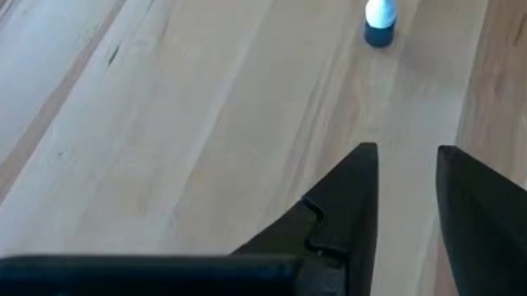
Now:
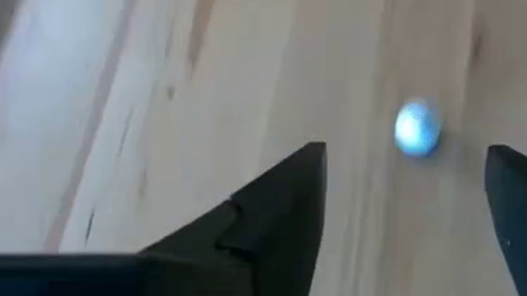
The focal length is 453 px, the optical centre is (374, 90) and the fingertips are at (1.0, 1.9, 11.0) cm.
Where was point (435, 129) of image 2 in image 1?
[393, 16]
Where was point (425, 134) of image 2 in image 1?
[387, 10]
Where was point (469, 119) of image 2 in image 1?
[416, 27]
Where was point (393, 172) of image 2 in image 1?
[356, 53]
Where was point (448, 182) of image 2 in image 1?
[394, 65]
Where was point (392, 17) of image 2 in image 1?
out of view
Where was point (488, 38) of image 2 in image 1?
out of view
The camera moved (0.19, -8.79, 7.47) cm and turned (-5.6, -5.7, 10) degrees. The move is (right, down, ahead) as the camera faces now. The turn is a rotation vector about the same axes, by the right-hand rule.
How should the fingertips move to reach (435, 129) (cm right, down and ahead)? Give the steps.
Same point in image 1: (393, 16)
Lens distortion: small
Without the rotation = (393, 16) rotated by (5.6, 5.7, -10) degrees = (422, -37)
Disparity in y = -37 - 129 = -166 px
Pixels from centre = -37 - 90 = -127 px
Depth = (focal length · move down - pixels from centre · move ahead) / disparity = (453 · (-8.79) - (-127) · 7.47) / (-166) = (-3981.87 - (-948.69)) / (-166) = -3033.18 / (-166) = 18.3 cm
Right of the camera = (x - centre x) · depth / focal length = (435 - 374) · 18.3 / 453 = 2.5 cm
Down from the camera = (y - centre y) · depth / focal length = (129 - 90) · 18.3 / 453 = 1.6 cm
Offset = (right, down, depth) - fingertips = (2.5, 1.6, 18.3) - (1.0, 1.9, 11.0) = (1.5, -0.3, 7.3) cm
Between the fingers? no
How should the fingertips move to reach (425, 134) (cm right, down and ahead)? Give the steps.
Same point in image 1: (387, 10)
Lens distortion: small
Without the rotation = (387, 10) rotated by (5.6, 5.7, -10) degrees = (414, -42)
Disparity in y = -42 - 134 = -176 px
Pixels from centre = -42 - 90 = -132 px
Depth = (focal length · move down - pixels from centre · move ahead) / disparity = (453 · (-8.79) - (-132) · 7.47) / (-176) = (-3981.87 - (-986.04)) / (-176) = -2995.83 / (-176) = 17.0 cm
Right of the camera = (x - centre x) · depth / focal length = (425 - 374) · 17.0 / 453 = 1.9 cm
Down from the camera = (y - centre y) · depth / focal length = (134 - 90) · 17.0 / 453 = 1.7 cm
Offset = (right, down, depth) - fingertips = (1.9, 1.7, 17.0) - (1.0, 1.9, 11.0) = (0.9, -0.2, 6.0) cm
Between the fingers? no
